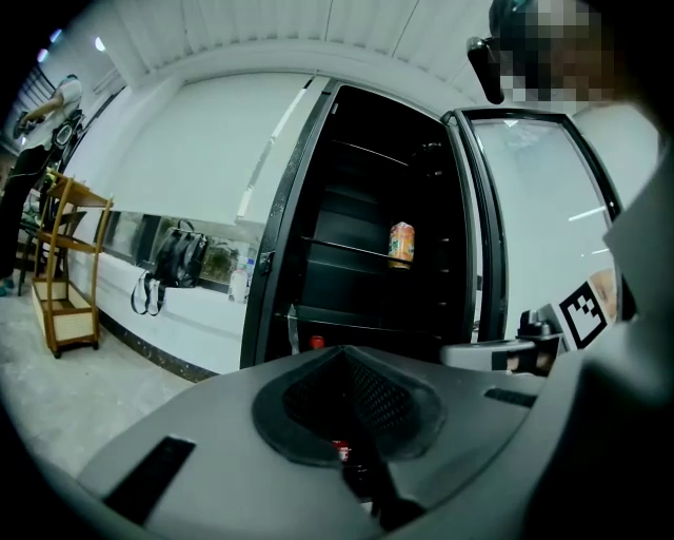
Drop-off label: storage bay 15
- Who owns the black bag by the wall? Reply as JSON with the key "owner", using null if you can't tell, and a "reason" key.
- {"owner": null, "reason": "The photo doesn't show who the bag belongs to."}
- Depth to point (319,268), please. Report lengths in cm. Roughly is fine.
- about 50 centimeters
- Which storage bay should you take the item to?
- Storage bay 15
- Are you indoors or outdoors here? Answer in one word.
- Indoors
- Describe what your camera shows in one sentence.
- A dark cabinet with its glass door open holds an orange can on a shelf, with a black bag and a wooden cart off to the left and people at the edges of the view.
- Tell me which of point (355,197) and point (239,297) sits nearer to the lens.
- point (355,197)
